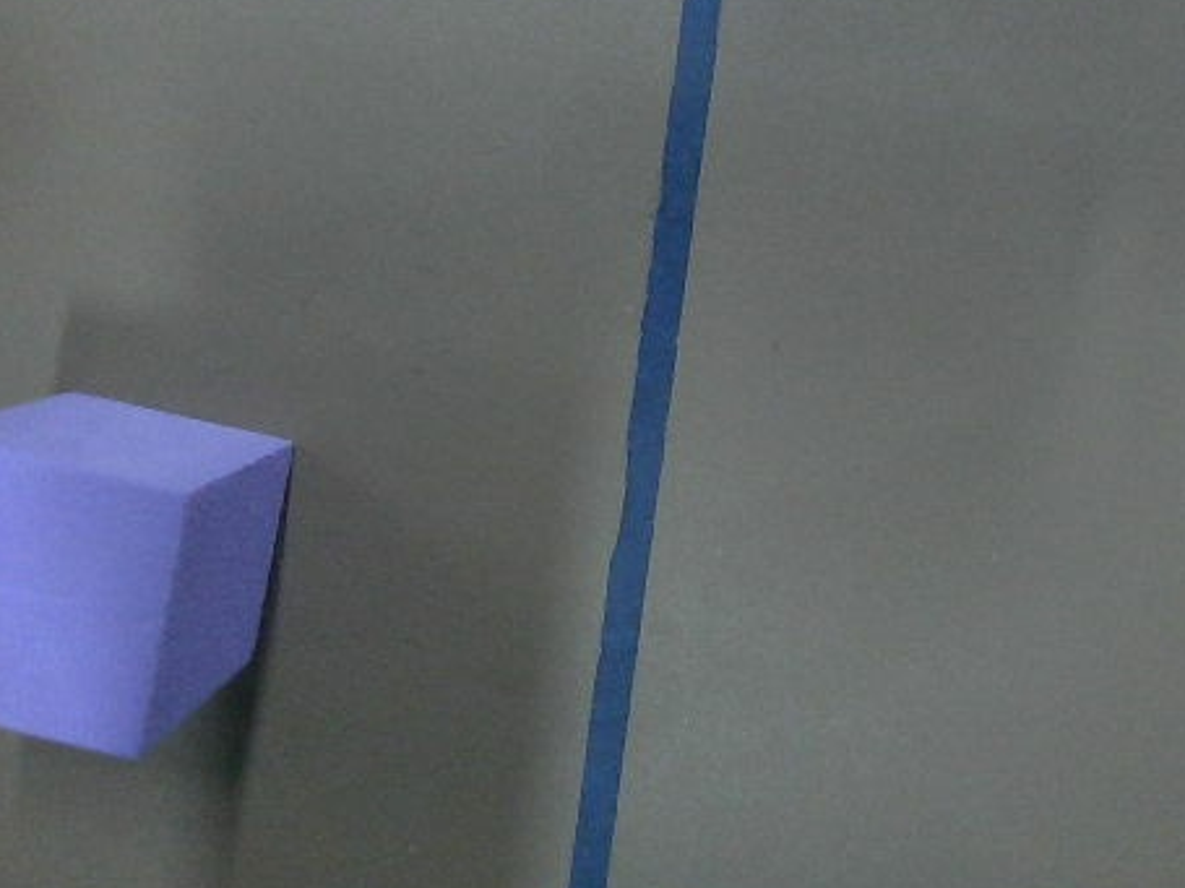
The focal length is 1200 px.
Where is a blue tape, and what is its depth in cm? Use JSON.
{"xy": [675, 183], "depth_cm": 30.8}
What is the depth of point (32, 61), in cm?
31.0
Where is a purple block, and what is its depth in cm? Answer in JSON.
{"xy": [92, 535], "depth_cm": 25.7}
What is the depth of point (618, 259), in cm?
30.9
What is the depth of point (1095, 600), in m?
0.312
